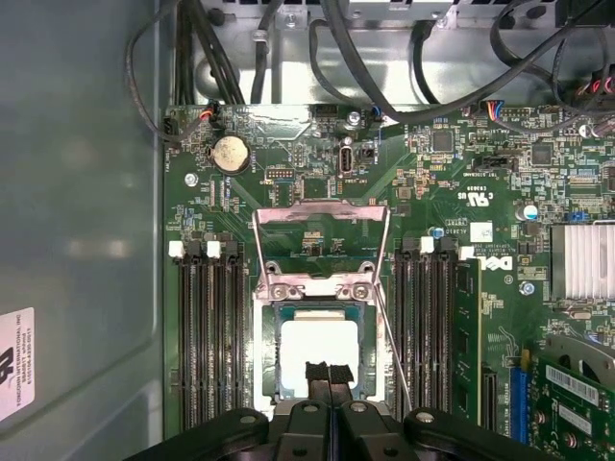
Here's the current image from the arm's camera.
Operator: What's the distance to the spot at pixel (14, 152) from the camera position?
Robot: Looks like 0.113 m.
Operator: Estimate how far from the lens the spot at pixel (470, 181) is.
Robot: It's about 0.222 m away.
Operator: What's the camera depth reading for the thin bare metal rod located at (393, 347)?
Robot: Estimated at 0.219 m.
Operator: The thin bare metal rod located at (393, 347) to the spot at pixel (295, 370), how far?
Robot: ~0.058 m
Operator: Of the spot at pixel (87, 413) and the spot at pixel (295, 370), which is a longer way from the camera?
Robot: It's the spot at pixel (295, 370).
